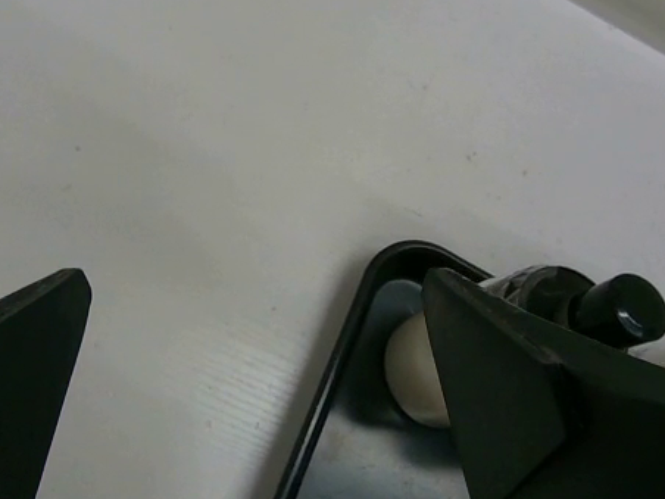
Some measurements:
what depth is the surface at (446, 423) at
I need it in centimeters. 30.8 cm
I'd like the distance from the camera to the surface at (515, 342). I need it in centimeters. 9.8 cm
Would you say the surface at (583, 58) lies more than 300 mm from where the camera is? yes
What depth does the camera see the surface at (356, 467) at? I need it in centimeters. 30.3 cm
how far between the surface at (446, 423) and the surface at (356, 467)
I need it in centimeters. 5.2 cm
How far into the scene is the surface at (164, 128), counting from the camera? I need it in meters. 0.326 m
